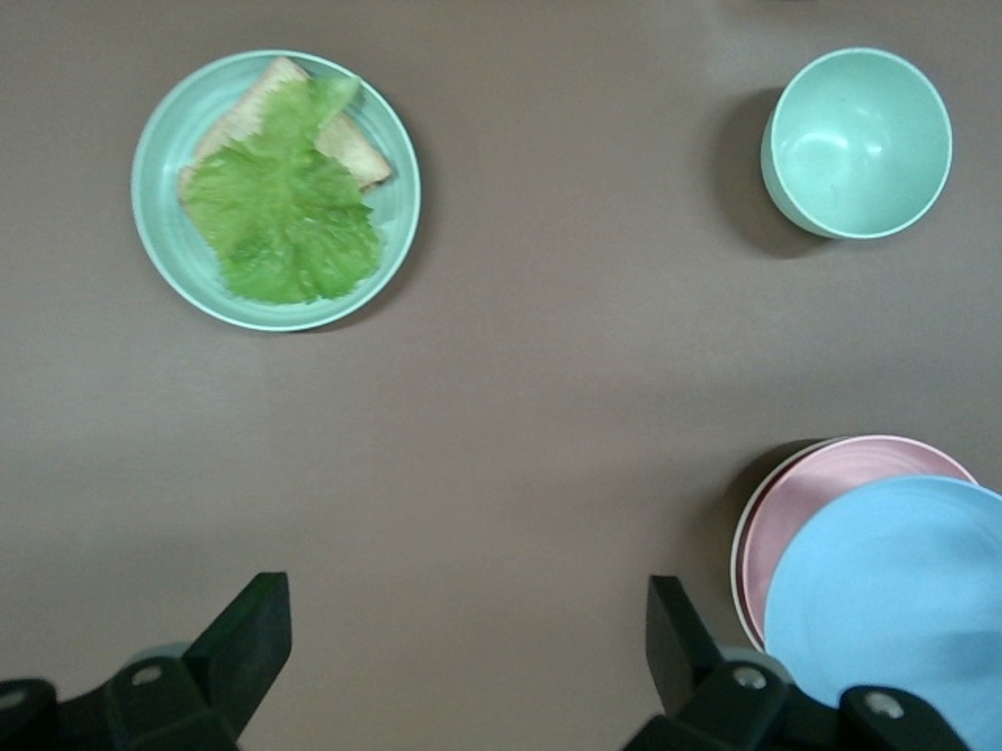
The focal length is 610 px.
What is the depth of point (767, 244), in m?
0.471
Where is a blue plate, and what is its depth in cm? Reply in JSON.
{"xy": [885, 593], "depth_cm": 38.9}
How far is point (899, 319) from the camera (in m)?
0.480
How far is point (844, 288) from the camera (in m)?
0.476
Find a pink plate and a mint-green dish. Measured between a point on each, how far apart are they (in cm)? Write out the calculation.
Pink plate: at (825, 470), depth ≈ 46.0 cm
Mint-green dish: at (857, 144), depth ≈ 45.8 cm
Difference in the image plane ≈ 24.9 cm
Depth difference = 46.0 - 45.8 = 0.2 cm
Distance = √(difference in the image plane² + depth difference²) = √(24.9² + 0.2²) = 24.9 cm
